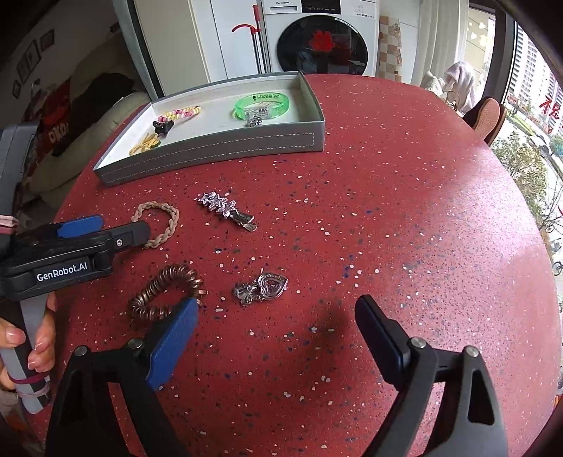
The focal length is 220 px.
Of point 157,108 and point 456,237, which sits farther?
point 157,108

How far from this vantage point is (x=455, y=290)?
0.12m

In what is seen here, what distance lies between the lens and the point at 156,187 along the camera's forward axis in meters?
0.21

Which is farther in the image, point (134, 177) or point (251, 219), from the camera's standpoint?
point (134, 177)

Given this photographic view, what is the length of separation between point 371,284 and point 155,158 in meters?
0.24

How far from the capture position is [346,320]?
0.402 ft

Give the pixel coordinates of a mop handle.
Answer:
[256,14]

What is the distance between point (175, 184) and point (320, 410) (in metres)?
0.23

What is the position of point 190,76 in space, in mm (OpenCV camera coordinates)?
(-397, -766, 739)

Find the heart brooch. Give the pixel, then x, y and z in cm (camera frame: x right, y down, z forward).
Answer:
(262, 288), at (-0.8, 3.0, 13.2)

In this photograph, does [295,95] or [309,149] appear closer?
[309,149]

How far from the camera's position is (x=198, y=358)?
0.12 metres

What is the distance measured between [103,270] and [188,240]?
2.99 inches

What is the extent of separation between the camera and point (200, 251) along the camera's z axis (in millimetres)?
159

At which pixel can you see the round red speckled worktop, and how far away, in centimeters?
[387,210], 16.1 centimeters

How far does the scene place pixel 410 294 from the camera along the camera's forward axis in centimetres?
12.4

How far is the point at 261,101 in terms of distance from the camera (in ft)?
0.90

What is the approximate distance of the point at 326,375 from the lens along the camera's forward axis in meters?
0.11

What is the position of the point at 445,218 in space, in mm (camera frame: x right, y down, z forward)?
(153, -20, 151)

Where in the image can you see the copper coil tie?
(165,291)

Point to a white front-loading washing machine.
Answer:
[322,42]

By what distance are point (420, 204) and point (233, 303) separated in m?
0.18
